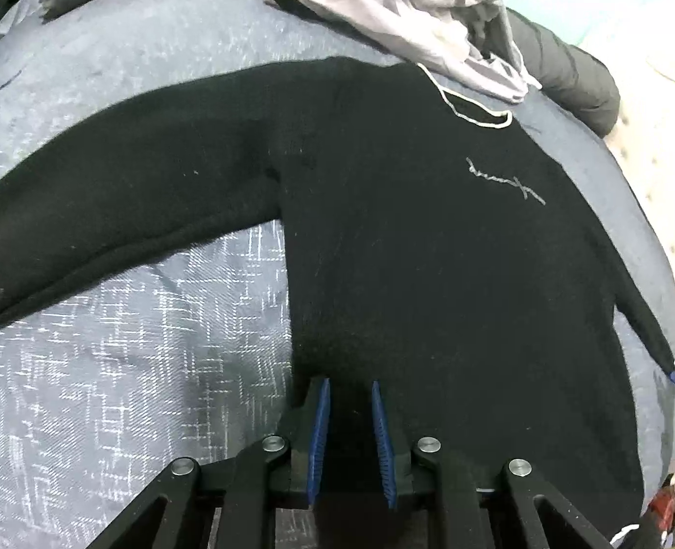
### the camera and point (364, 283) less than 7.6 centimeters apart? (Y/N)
N

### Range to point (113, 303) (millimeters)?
114 millimeters

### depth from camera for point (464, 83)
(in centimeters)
38.9 centimeters

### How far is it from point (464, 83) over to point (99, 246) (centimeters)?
51.2 centimeters

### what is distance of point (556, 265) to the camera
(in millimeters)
245 millimeters

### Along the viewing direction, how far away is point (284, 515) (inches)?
4.1 inches

